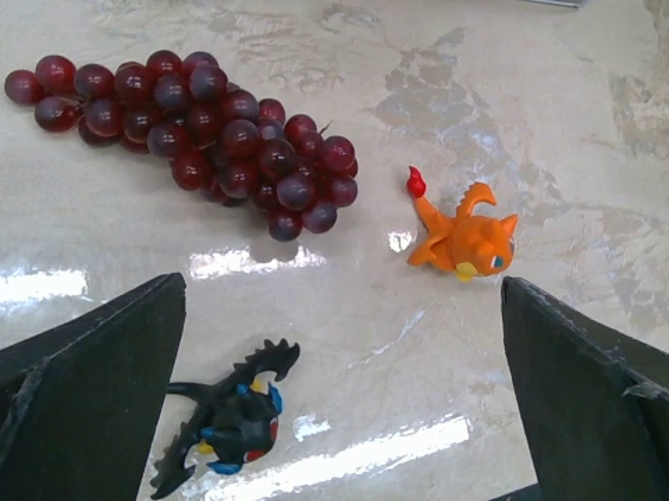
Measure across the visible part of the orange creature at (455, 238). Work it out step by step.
True span ~ 5.6 cm
Opposite edges: (448, 271), (466, 190)
Span in pixels = sqrt((466 - 448)**2 + (271 - 190)**2) = 83 px
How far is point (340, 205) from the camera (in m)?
0.311
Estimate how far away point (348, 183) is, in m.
0.312
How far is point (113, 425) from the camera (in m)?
0.104
